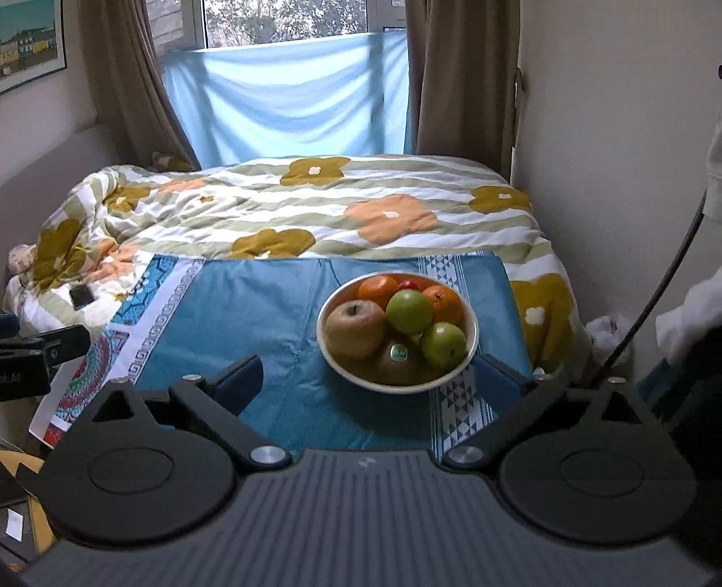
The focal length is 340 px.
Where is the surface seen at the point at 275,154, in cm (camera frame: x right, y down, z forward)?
(-48.6, -68.1, 170.1)

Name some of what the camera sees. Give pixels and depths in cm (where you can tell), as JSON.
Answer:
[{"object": "white bowl", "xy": [469, 350]}, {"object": "cable", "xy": [658, 293]}, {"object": "tan apple", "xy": [354, 328], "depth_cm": 37.0}, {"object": "brown stickered fruit", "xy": [397, 359], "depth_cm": 35.9}, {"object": "blue cloth", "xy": [253, 307], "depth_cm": 49.0}]

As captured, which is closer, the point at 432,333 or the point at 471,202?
the point at 432,333

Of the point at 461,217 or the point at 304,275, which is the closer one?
the point at 304,275

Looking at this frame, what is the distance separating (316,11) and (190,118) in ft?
2.94

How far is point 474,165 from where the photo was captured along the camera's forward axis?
4.535ft

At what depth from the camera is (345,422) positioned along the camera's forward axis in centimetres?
34.4

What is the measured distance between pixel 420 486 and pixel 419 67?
163.7cm

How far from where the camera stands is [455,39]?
3.785 feet

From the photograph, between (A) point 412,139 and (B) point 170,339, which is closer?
(B) point 170,339

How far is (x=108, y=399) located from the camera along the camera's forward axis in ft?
0.22

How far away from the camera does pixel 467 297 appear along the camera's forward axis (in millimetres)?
487

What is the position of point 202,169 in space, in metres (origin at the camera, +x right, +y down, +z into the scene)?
(-0.955, -0.649, 1.743)

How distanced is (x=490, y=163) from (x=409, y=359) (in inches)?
57.19

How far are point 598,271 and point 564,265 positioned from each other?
20.6 cm

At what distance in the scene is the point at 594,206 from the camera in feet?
2.84

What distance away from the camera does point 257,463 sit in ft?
0.18

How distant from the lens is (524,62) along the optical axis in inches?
44.60
